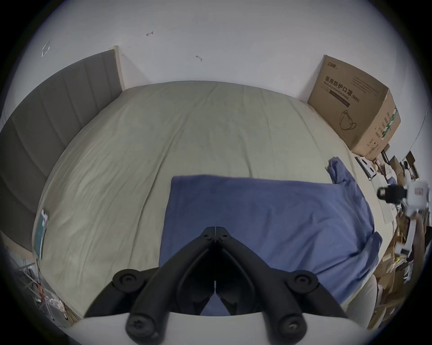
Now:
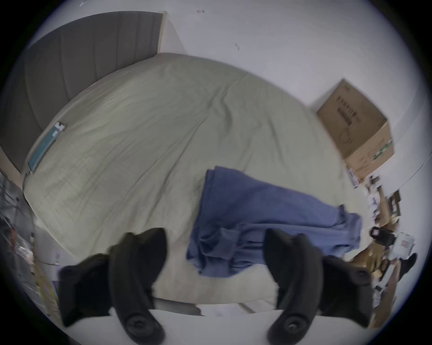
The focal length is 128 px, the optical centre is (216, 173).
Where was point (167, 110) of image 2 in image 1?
[114, 188]
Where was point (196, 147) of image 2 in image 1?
[144, 237]
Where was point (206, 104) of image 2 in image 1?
[156, 161]
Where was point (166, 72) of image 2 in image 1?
[121, 120]
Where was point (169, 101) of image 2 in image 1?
[117, 171]
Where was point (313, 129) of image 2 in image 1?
[308, 130]
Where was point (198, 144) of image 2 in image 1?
[145, 233]
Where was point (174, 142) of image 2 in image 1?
[123, 235]
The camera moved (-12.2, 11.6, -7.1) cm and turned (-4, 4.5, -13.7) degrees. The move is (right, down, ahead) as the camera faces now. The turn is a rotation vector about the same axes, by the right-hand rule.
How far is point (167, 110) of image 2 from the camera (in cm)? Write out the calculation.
Match in image 1: (114, 188)
Lens distortion: too large to triangulate
Depth by eye ≈ 27.8 cm
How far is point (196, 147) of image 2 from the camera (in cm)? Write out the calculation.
Match in image 1: (144, 237)
Lens distortion: too large to triangulate
Depth by eye ≈ 24.7 cm
